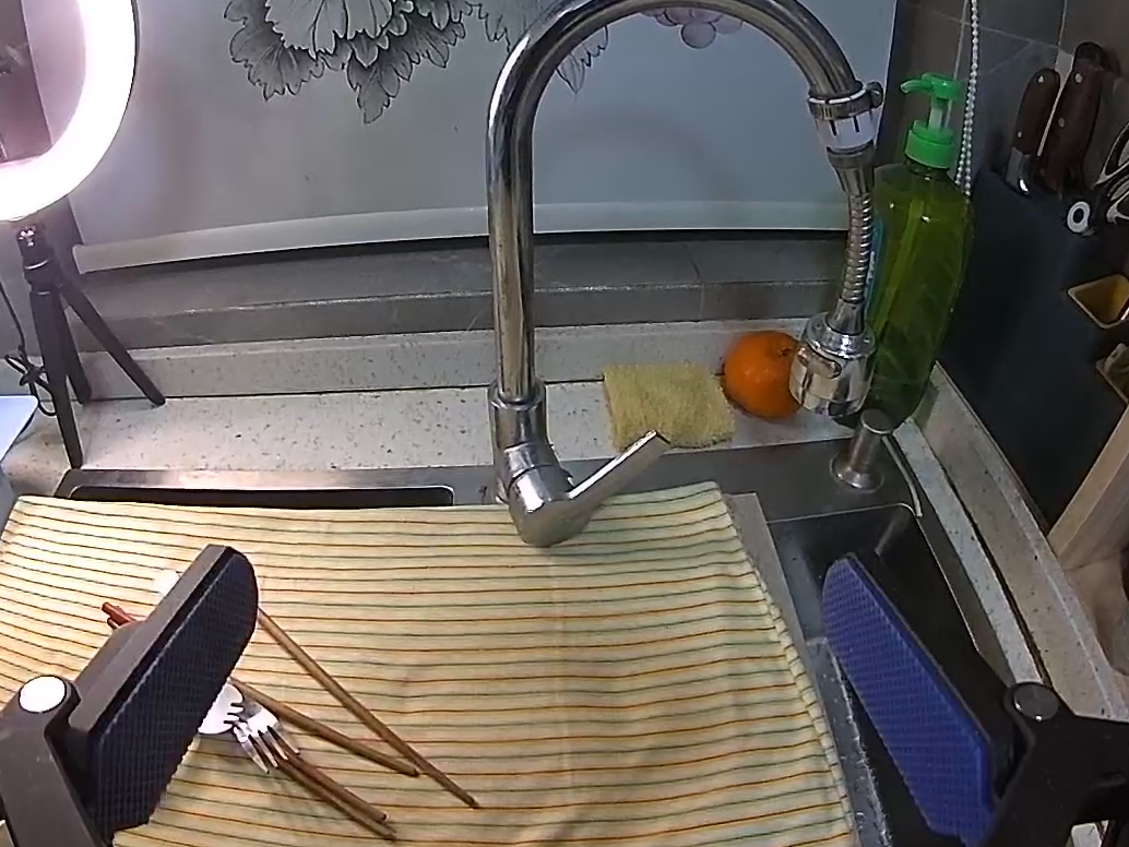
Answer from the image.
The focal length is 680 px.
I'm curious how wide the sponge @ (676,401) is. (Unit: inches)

3.7 in wide.

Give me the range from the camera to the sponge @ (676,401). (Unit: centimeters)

Maybe 51.5 cm.

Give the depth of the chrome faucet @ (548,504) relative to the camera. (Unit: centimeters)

Its depth is about 37.8 cm.

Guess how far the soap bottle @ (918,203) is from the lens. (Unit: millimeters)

The soap bottle @ (918,203) sits about 400 mm away.

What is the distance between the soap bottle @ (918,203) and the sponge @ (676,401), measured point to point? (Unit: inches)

Around 9.3 in, point to point.

